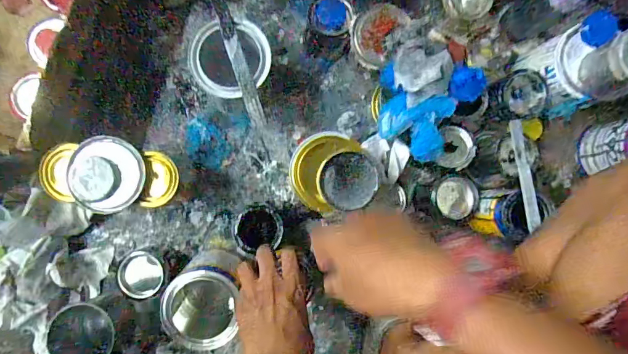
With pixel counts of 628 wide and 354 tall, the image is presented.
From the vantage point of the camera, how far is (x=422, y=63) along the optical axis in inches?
22.59

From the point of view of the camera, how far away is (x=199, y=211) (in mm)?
659

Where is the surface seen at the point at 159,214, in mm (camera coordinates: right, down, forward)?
(-249, 60, 652)

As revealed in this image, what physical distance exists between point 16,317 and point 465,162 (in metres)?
0.702

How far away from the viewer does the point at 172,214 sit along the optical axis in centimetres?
65.5

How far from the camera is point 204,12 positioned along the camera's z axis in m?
0.661

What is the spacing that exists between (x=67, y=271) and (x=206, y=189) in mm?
242

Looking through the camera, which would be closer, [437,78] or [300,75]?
[437,78]

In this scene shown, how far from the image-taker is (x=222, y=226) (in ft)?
2.170

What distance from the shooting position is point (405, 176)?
23.90 inches

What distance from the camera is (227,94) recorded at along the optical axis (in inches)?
21.54

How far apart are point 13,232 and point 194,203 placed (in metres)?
0.250

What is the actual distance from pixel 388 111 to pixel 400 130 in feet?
0.102

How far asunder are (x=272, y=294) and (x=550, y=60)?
1.641 ft

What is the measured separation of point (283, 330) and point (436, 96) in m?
0.355

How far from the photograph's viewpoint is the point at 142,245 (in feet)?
2.120

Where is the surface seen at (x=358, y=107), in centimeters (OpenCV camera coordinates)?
(7.4, -11.6, 68.1)

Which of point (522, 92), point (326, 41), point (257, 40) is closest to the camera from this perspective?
point (257, 40)

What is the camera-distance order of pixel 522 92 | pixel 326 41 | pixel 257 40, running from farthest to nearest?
pixel 326 41 → pixel 522 92 → pixel 257 40

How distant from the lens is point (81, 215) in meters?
0.607

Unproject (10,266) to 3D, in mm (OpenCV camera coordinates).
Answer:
(-439, 129, 576)

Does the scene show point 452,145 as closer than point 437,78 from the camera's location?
No
